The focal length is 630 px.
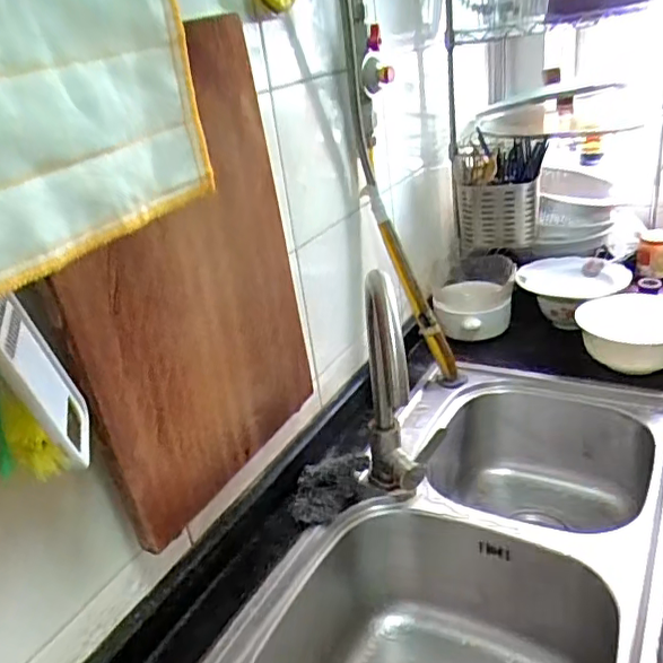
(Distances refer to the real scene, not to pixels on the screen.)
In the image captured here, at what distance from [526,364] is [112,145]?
1.086m

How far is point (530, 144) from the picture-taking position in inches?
47.75

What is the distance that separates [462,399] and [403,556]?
13.43 inches

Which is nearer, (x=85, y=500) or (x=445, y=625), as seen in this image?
(x=85, y=500)

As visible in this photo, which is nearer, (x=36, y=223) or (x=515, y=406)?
(x=36, y=223)

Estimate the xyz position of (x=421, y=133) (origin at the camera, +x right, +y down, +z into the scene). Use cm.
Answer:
(24.5, -53.6, 172.2)

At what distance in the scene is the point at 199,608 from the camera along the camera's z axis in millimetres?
741

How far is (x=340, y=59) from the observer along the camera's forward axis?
1026 millimetres

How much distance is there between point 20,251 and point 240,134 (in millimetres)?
416

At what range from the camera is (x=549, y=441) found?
47.54 inches

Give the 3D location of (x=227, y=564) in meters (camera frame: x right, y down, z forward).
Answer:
(-0.131, 0.293, 0.789)

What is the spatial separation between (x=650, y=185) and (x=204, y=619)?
1309mm

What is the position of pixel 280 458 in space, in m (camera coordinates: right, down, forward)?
(-0.077, 0.190, 0.947)

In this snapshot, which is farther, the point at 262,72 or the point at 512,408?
the point at 512,408

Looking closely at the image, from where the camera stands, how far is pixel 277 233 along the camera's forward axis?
0.749 m

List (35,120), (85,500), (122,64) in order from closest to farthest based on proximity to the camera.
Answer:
(35,120) < (122,64) < (85,500)

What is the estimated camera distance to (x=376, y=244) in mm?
1145

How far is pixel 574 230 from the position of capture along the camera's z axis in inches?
57.01

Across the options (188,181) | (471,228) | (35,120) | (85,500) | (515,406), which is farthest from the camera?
(471,228)

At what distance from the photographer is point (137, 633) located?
2.268 ft

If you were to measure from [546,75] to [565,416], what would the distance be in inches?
32.56

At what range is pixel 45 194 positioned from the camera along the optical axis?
33.9 centimetres

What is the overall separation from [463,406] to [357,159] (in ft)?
1.554
